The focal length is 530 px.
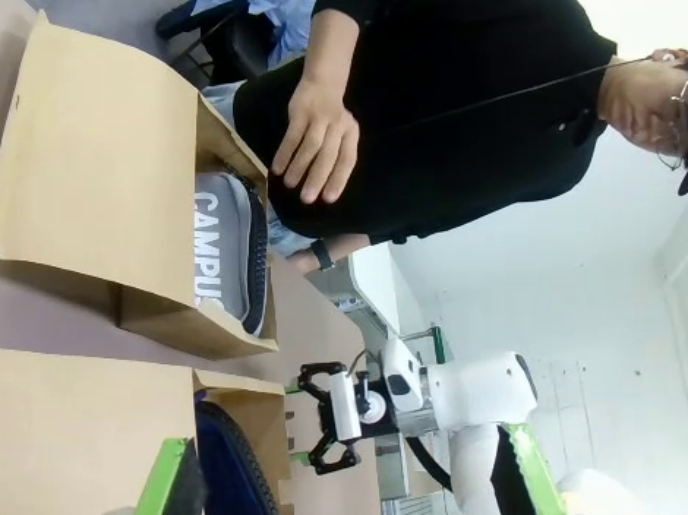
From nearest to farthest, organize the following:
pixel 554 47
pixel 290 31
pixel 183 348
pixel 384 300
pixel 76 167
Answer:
pixel 76 167 → pixel 183 348 → pixel 554 47 → pixel 384 300 → pixel 290 31

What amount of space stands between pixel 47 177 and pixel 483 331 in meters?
3.779

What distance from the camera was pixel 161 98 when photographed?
0.455m

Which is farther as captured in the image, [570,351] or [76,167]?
[570,351]

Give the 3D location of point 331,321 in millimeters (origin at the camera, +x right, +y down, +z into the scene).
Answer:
(-26, 131, 1087)

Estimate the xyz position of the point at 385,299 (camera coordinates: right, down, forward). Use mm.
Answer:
(144, 143, 1819)

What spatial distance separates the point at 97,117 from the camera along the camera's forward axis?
38.8 centimetres

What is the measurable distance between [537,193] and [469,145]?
0.154 m

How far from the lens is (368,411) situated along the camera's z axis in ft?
2.021

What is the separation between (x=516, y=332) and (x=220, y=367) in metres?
3.472

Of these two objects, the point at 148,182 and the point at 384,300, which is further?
the point at 384,300

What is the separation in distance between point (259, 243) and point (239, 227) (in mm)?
30

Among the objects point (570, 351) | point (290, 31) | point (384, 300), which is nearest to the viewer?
point (384, 300)

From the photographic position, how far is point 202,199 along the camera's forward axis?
1.930ft

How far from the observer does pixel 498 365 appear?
24.62 inches

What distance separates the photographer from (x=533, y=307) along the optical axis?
381.1cm

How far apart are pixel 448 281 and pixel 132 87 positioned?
3736 mm

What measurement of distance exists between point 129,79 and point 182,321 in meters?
0.221

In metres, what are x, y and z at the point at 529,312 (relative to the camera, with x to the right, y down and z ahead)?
(1.392, 0.397, 3.809)

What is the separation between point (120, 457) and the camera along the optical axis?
322 millimetres

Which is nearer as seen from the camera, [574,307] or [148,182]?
[148,182]

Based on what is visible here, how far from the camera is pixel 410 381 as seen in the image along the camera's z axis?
622 millimetres

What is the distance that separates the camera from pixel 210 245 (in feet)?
1.889
